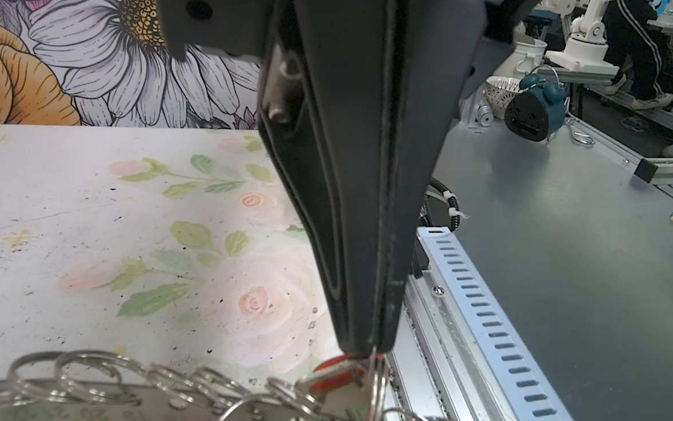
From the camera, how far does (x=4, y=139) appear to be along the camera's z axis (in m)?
0.53

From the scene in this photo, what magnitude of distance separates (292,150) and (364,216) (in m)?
0.04

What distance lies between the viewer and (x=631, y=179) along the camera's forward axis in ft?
1.84

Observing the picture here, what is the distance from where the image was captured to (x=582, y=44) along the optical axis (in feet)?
3.51

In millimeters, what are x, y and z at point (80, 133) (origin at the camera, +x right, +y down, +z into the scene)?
(-338, -93, 557)

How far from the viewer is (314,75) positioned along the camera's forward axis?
0.262 ft

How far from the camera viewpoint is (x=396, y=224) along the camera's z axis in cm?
8.4

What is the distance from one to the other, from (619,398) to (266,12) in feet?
1.07

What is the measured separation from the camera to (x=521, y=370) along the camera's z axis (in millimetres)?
277

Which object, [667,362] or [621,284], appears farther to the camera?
[621,284]

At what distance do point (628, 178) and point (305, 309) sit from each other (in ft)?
1.83

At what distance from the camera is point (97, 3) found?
1.914 ft

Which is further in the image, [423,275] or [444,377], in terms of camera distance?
[423,275]

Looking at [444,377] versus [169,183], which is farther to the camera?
[169,183]

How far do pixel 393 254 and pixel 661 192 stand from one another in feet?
2.15

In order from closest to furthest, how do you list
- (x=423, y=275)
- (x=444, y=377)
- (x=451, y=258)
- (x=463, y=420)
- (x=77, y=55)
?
(x=463, y=420)
(x=444, y=377)
(x=423, y=275)
(x=451, y=258)
(x=77, y=55)

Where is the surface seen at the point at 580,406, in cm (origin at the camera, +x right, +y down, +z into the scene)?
(17.5, 13.1, 25.2)

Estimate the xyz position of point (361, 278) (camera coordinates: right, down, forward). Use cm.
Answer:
(0.6, 1.4, 8.3)

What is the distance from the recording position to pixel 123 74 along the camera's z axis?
62.9 centimetres

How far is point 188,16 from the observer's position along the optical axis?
0.11m

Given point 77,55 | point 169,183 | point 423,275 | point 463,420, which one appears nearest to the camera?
point 463,420

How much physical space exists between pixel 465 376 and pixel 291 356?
12.9 cm
